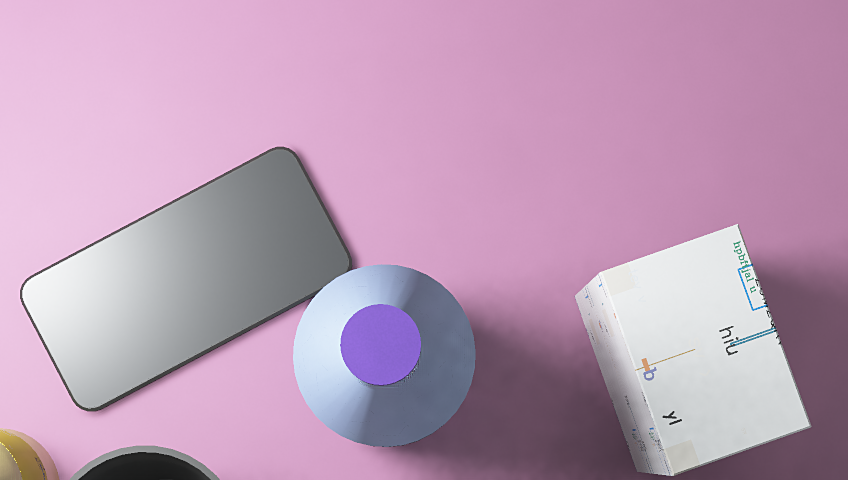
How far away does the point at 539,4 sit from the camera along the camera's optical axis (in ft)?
4.124

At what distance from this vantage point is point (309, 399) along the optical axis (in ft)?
3.447

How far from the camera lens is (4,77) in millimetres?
1253

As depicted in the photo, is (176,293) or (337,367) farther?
(176,293)

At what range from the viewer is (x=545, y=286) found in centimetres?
124.6

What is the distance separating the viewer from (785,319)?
1.245 m

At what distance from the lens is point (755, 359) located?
3.503 ft

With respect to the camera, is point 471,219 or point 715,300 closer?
point 715,300

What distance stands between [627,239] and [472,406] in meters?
0.112

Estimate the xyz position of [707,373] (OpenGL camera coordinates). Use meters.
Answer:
(0.119, -0.056, -1.067)

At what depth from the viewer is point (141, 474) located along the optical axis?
1206 millimetres

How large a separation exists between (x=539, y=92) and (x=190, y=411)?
0.762ft

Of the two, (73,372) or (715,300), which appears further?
(73,372)

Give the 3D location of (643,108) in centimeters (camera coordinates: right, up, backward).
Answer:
(10.8, 6.5, -125.3)

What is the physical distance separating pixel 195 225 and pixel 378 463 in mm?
146

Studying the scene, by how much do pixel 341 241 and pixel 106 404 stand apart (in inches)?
5.46

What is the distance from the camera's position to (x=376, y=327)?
37.11 inches
